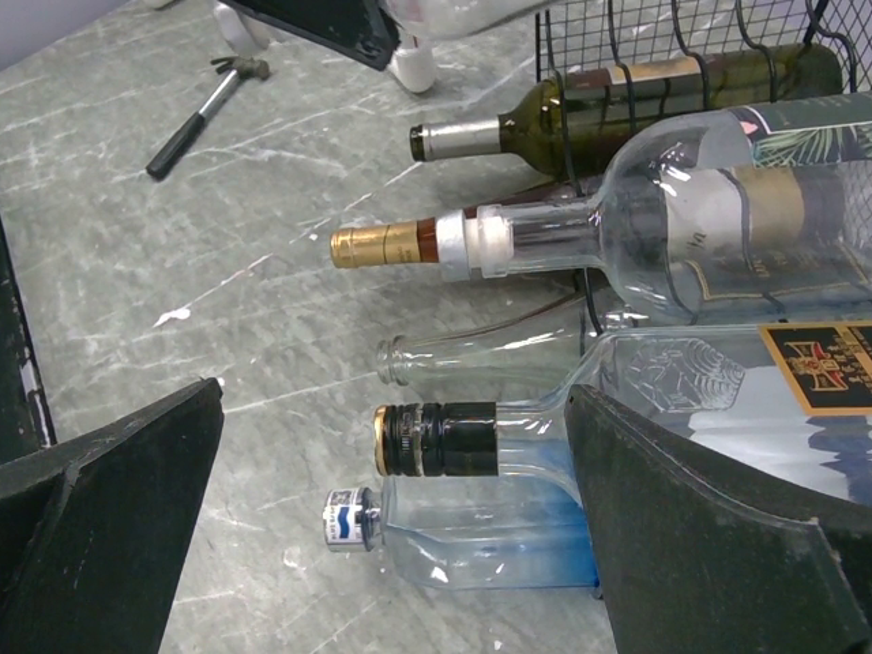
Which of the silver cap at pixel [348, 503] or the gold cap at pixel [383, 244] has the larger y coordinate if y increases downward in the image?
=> the silver cap
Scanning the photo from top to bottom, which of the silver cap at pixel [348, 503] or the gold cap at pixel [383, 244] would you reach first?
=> the gold cap
